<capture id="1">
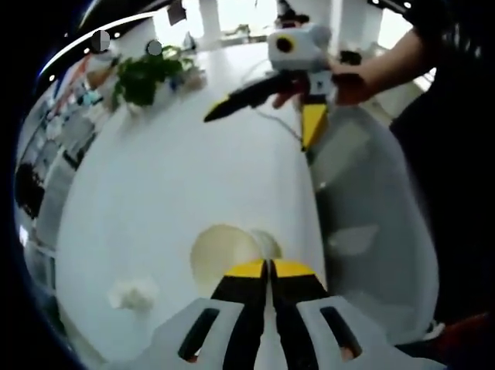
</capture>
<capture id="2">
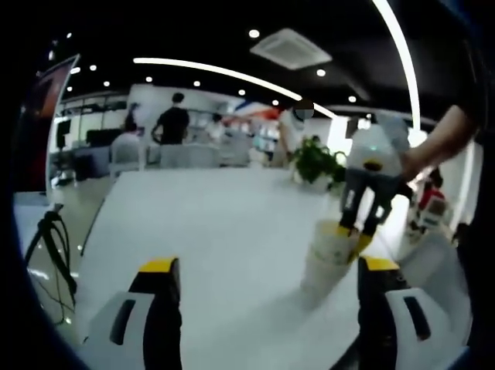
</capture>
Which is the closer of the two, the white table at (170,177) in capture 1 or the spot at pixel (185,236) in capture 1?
The spot at pixel (185,236) in capture 1

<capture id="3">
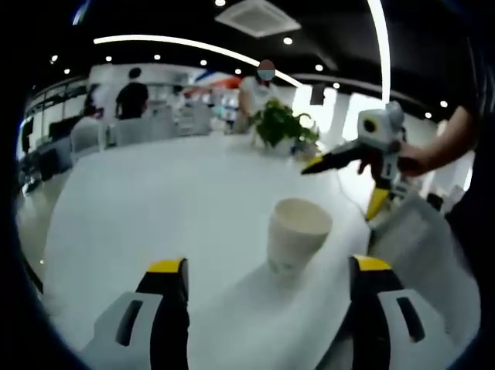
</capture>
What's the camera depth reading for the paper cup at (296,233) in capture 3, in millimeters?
163 millimeters

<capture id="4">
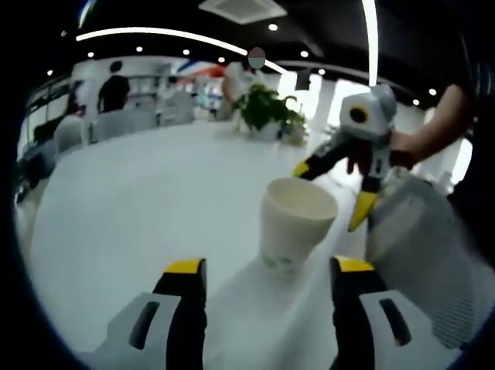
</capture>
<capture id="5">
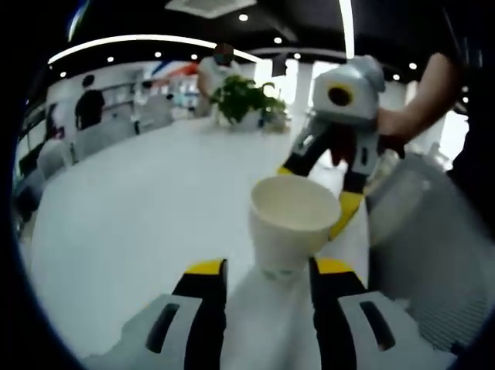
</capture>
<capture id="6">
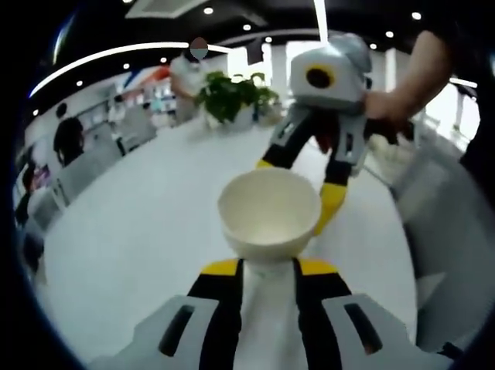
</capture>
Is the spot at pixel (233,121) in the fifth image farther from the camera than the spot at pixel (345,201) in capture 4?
Yes

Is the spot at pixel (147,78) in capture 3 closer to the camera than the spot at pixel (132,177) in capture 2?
No

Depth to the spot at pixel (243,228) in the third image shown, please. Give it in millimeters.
314 millimeters

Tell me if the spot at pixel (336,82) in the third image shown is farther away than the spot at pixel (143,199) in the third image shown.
Yes

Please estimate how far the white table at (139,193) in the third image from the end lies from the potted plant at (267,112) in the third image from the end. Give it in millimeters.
685 millimeters

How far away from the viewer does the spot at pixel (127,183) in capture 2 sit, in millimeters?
619 millimeters

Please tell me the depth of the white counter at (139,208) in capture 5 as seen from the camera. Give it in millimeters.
252 millimeters

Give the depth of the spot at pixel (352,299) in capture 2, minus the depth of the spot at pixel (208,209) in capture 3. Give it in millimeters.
-121 millimeters

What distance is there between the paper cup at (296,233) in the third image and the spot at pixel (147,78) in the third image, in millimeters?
5319 millimeters

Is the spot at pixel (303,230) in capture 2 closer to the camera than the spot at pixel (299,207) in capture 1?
No

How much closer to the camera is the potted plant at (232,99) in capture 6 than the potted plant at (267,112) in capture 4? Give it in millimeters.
143 millimeters

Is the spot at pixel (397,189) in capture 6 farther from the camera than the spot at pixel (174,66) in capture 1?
No

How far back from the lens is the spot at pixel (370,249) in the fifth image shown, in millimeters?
231 millimeters

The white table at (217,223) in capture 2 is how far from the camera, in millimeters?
455 millimeters

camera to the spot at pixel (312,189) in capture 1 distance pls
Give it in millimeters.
326 millimeters

